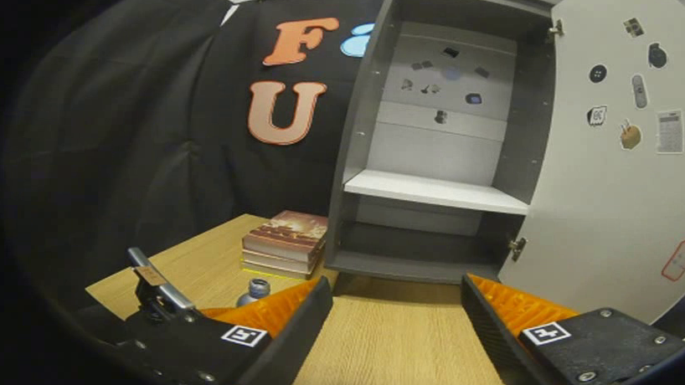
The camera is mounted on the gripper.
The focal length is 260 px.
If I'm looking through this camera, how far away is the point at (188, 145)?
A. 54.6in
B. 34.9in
B.

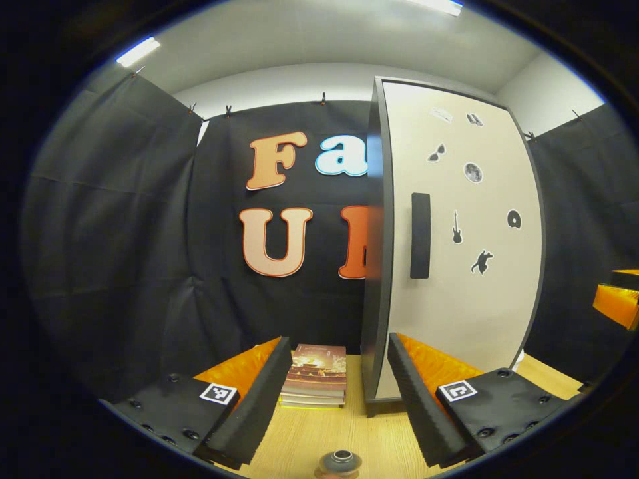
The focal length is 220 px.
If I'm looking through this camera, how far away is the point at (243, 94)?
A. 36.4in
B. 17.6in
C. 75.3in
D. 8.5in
A.

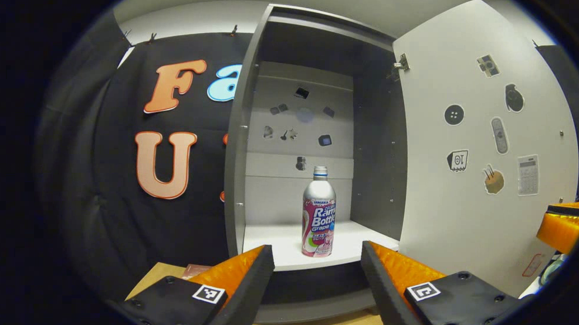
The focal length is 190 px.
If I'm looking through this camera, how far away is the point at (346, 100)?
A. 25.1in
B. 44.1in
A.

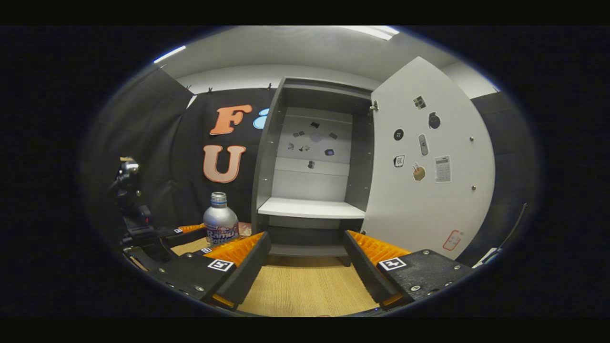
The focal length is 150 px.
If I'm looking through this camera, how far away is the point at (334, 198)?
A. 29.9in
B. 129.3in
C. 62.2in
A.

